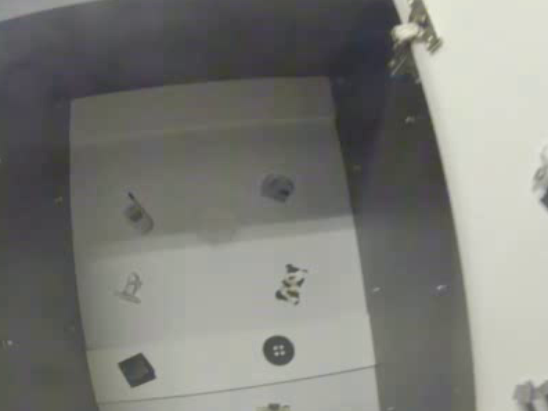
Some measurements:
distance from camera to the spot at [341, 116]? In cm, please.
58.3

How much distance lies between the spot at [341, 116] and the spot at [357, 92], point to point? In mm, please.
88

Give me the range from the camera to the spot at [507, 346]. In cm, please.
24.1

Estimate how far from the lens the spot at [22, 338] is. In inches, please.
12.8

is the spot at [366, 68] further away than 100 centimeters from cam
No.

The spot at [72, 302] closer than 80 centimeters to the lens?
Yes.

